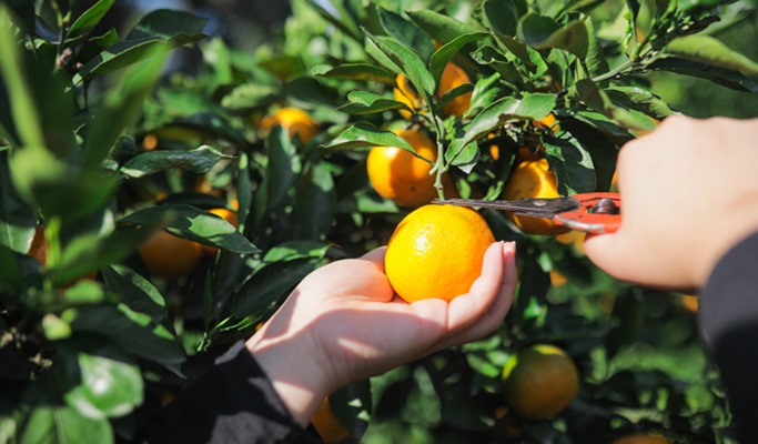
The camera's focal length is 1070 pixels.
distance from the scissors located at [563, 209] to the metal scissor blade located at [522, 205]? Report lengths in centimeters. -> 3 centimeters
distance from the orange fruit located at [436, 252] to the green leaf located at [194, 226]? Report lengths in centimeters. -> 15 centimeters
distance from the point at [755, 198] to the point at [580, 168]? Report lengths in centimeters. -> 13 centimeters
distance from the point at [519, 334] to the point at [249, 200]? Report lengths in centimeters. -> 25 centimeters
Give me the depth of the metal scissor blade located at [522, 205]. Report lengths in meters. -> 0.63 meters
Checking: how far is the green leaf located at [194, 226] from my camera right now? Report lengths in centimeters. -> 65 centimeters
